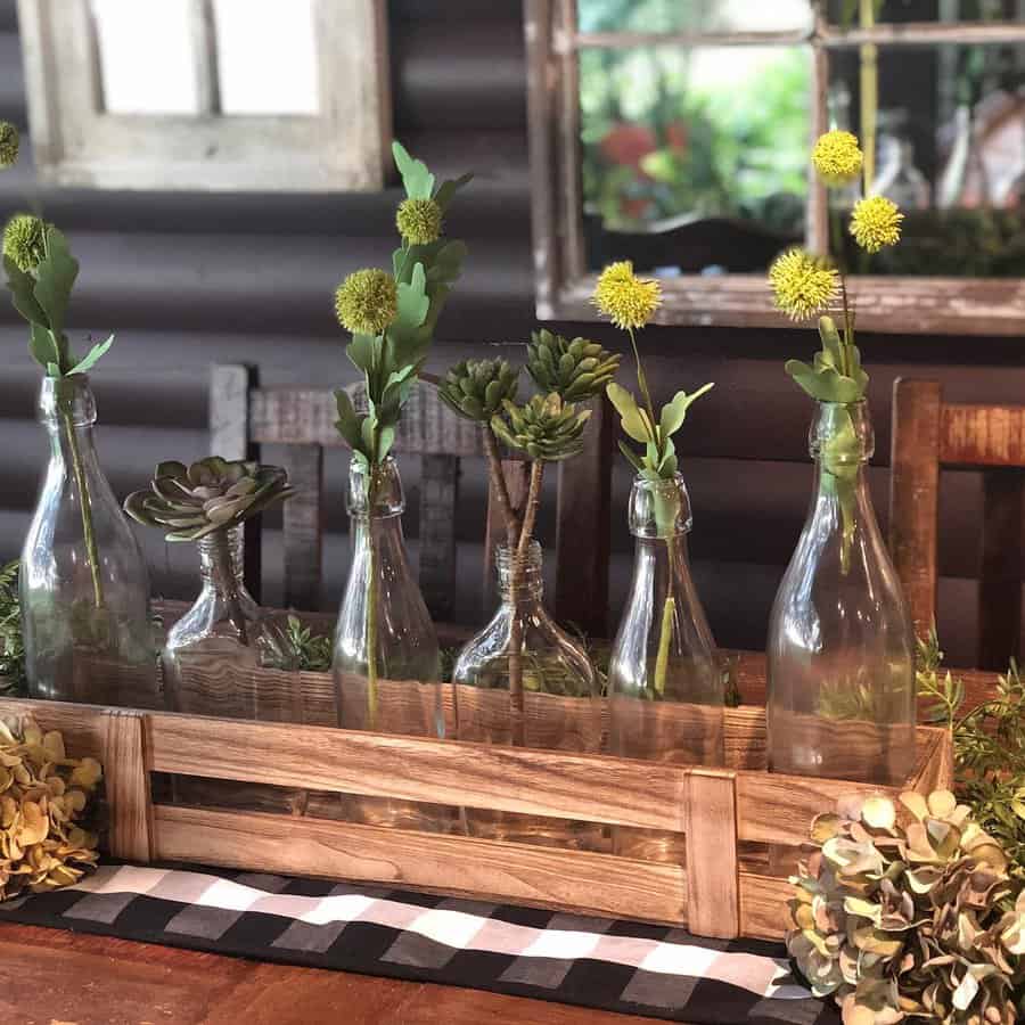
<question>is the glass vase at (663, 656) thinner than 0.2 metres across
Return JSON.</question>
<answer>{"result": true}</answer>
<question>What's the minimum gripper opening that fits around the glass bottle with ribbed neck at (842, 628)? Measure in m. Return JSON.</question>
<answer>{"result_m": 0.09}</answer>
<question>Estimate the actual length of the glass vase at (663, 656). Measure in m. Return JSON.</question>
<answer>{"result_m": 0.26}</answer>
